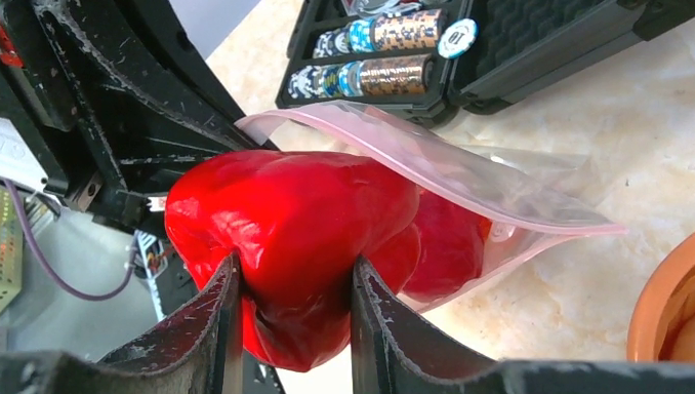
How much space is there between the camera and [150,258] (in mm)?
622

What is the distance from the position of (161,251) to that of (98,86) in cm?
50.1

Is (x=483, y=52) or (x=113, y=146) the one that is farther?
(x=483, y=52)

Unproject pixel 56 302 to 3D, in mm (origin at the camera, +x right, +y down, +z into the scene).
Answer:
(-488, 176, 701)

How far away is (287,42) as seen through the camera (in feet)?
2.12

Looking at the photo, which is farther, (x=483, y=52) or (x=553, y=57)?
(x=483, y=52)

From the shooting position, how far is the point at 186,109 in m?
0.17

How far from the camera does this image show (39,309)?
2.366ft

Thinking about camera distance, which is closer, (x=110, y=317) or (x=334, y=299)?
(x=334, y=299)

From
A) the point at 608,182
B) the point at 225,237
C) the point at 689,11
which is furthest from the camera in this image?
the point at 608,182

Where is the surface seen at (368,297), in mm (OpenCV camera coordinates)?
(5, 25, 109)

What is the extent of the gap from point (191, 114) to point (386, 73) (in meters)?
0.30

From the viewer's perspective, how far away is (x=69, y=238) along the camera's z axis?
758 mm

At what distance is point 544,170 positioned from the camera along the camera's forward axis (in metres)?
0.40

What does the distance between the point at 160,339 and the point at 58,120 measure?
114mm

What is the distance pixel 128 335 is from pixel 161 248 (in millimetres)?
125

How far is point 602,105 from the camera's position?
15.68 inches

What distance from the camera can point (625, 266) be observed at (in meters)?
0.35

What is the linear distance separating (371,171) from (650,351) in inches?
5.34

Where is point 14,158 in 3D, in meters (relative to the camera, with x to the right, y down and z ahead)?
(-0.341, -0.040, 0.427)

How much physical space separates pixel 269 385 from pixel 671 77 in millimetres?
461

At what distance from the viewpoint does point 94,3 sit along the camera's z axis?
136 mm

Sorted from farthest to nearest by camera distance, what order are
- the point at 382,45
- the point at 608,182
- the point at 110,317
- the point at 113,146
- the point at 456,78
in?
the point at 110,317 > the point at 382,45 > the point at 456,78 > the point at 608,182 > the point at 113,146
